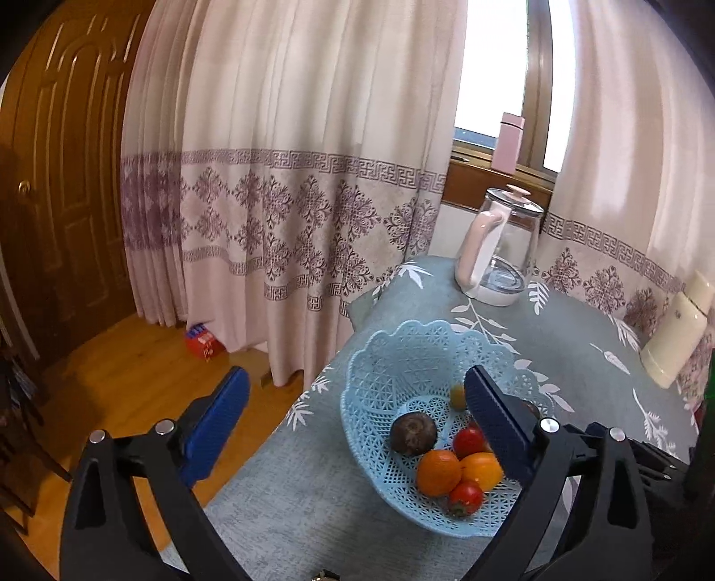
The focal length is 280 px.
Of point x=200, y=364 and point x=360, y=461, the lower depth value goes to point x=360, y=461.
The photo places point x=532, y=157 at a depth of 60.5 cm.
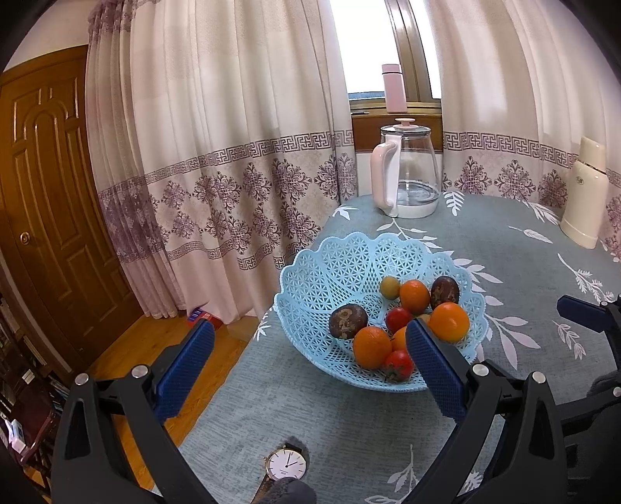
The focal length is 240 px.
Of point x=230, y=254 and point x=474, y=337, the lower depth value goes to point x=474, y=337.
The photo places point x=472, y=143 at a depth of 50.3 cm.
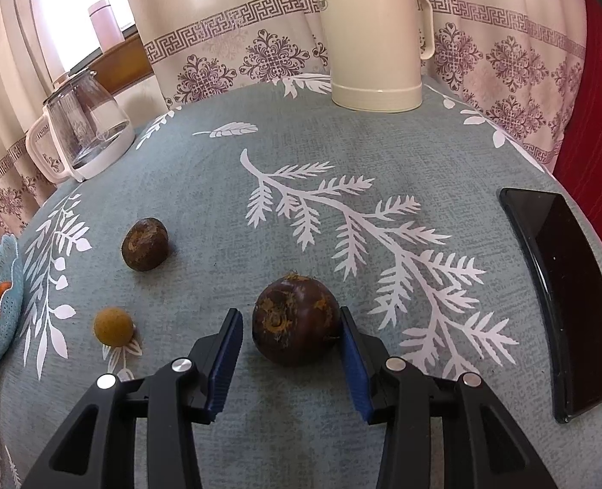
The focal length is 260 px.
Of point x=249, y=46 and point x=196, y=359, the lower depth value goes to point x=196, y=359.
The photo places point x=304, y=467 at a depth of 8.2 cm.
